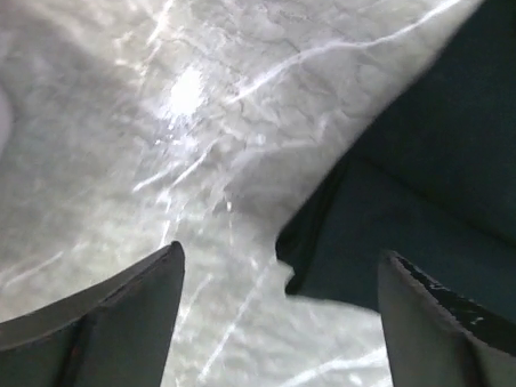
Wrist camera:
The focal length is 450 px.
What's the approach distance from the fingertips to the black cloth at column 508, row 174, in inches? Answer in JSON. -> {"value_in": 1.7}
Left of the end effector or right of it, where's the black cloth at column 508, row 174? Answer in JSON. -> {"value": "right"}
